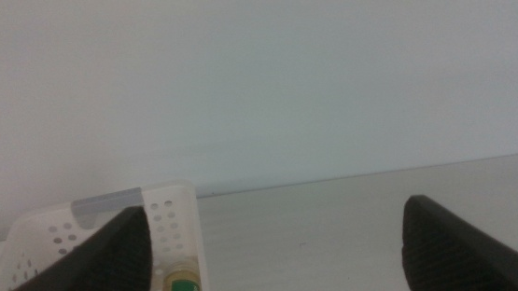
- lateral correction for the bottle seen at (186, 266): left
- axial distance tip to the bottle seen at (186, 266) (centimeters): 29
